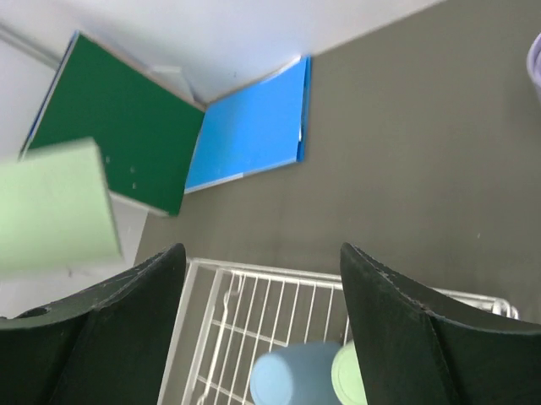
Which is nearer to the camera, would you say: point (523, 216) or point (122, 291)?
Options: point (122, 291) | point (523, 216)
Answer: point (122, 291)
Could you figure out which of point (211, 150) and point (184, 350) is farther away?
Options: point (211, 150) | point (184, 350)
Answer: point (211, 150)
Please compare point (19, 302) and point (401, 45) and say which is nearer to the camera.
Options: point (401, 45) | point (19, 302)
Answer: point (401, 45)
